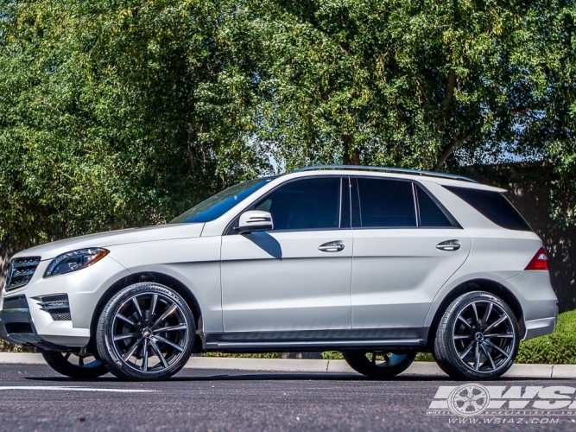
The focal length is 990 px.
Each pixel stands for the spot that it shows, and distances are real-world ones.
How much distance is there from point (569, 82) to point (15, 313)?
10092 mm

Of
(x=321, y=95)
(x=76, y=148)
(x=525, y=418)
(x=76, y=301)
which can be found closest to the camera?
(x=525, y=418)

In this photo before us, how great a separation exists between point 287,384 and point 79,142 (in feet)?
41.2

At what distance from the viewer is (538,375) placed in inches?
486

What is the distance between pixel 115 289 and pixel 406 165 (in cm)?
807

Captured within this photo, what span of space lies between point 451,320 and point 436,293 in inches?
10.4

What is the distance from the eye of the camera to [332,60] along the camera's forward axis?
15.1m

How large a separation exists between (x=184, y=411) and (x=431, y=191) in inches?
173

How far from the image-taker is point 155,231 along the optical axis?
323 inches

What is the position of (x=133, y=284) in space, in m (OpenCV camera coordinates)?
(-1.26, 0.56, 8.05)

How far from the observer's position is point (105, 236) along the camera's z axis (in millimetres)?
8273

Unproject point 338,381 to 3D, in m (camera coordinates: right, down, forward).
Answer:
(0.46, 1.52, 9.07)

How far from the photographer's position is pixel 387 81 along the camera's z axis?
15353 millimetres

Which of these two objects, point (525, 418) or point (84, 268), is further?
point (84, 268)

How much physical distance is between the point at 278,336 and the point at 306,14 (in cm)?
913

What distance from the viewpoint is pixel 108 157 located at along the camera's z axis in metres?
18.7

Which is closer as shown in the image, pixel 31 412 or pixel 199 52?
pixel 31 412

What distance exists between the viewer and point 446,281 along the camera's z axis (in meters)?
8.68

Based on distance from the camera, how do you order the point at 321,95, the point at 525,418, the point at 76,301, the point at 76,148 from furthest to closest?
1. the point at 76,148
2. the point at 321,95
3. the point at 76,301
4. the point at 525,418

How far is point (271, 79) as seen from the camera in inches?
599

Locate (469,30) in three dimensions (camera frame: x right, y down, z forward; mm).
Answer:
(2704, -2763, 14742)

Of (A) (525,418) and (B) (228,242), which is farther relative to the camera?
(B) (228,242)

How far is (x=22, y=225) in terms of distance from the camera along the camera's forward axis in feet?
75.0
